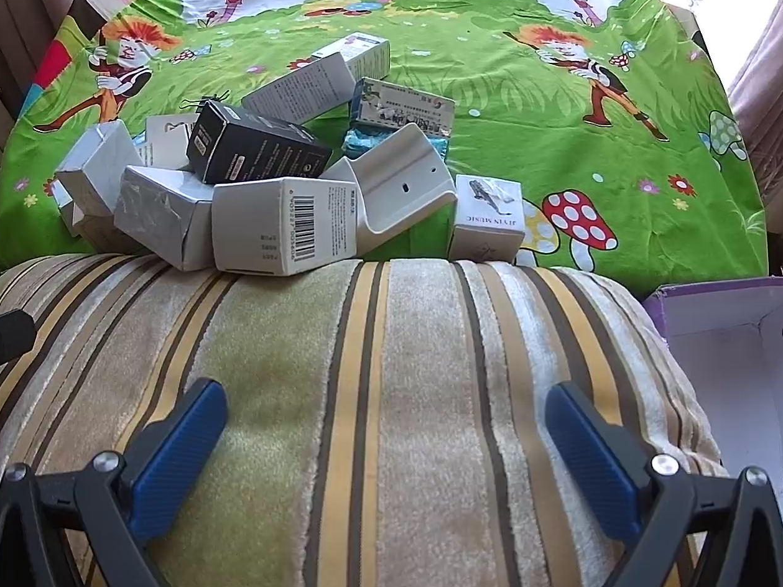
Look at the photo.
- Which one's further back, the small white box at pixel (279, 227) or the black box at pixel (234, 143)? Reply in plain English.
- My answer is the black box.
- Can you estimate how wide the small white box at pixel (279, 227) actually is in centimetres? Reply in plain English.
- I'd say 3.9 centimetres.
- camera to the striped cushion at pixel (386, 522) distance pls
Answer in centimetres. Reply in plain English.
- Close to 7.2 centimetres.
